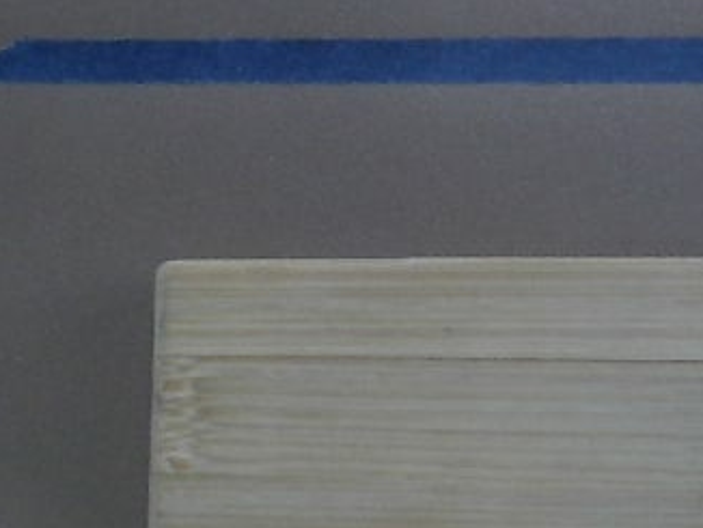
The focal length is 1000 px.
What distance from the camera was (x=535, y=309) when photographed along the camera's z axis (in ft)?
0.637

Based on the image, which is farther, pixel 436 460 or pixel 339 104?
pixel 339 104

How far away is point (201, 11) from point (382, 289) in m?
0.078

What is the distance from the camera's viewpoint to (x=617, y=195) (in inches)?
8.38

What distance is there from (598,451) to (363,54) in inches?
3.85

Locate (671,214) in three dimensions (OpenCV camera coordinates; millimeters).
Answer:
(68, -10, 212)

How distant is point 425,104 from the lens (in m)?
0.218

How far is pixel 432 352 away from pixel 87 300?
77 millimetres

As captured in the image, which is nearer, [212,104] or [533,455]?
[533,455]

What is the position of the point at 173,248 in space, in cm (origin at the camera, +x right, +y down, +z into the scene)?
(-3.9, -0.3, 21.7)

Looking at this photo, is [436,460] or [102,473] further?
[102,473]

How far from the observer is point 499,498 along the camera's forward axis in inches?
7.45

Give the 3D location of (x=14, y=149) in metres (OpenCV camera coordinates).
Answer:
(-0.075, -0.025, 0.222)

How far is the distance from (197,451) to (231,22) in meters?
0.095

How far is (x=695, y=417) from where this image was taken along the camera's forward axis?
0.189 m

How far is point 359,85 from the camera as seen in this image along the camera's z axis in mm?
219

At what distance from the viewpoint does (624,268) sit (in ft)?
0.639

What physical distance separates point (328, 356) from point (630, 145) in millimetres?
80

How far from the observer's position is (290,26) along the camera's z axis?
222 millimetres

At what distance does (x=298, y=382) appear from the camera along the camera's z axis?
19.5 cm

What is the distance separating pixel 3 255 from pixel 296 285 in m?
0.069
